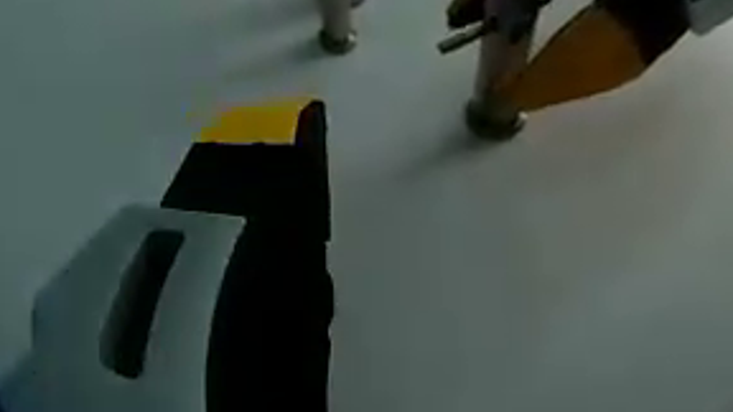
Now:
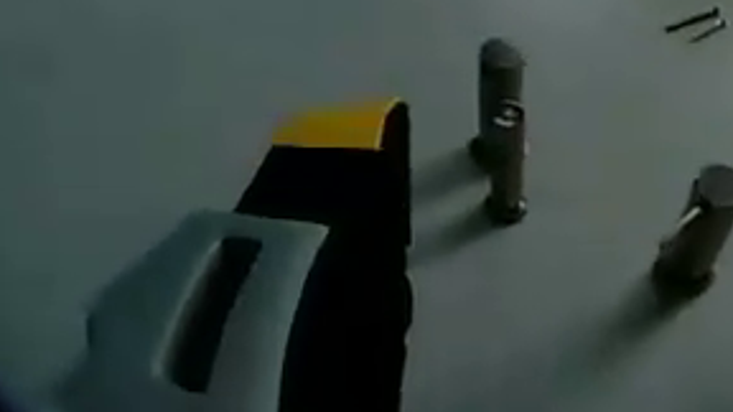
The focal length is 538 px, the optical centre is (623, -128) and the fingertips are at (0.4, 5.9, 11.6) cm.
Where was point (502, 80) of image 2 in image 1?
out of view
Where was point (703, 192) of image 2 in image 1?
[490, 10]
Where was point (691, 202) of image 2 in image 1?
[482, 25]
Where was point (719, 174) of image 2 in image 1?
out of view
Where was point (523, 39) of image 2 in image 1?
out of view
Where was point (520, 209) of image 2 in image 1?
[349, 42]
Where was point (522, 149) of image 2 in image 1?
out of view
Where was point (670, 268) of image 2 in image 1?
[479, 108]
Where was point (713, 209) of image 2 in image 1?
[500, 26]
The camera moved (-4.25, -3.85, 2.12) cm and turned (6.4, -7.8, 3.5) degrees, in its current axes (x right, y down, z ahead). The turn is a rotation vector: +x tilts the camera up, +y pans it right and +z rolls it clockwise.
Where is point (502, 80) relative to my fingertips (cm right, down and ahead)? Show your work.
Same point in image 1: out of view, so can't triangulate
Depth ~ 20.6 cm
Right of the camera ~ -5.0 cm
Down from the camera ~ 8.6 cm
Offset = (right, down, depth) - fingertips = (-5.0, 8.6, 20.6) - (0.4, 5.9, 11.6) = (-5.4, 2.7, 9.0) cm
If I closed now, would that point be between the fingertips? no
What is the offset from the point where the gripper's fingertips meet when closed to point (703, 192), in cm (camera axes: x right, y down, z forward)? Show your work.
Same point in image 1: (490, 10)
Lens distortion: too large to triangulate
Depth ~ 15.4 cm
Right of the camera ~ 2.7 cm
Down from the camera ~ 10.6 cm
Offset = (right, down, depth) - fingertips = (2.7, 10.6, 15.4) - (0.4, 5.9, 11.6) = (2.3, 4.7, 3.8) cm
If I closed now, would that point be between the fingertips? no
